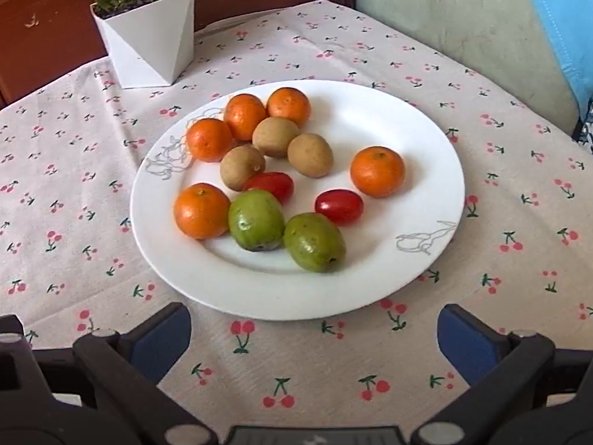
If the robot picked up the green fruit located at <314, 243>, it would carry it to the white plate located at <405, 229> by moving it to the right in the frame.
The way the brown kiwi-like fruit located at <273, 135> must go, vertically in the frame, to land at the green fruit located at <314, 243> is down.
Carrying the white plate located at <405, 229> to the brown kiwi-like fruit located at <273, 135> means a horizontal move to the left in the frame.
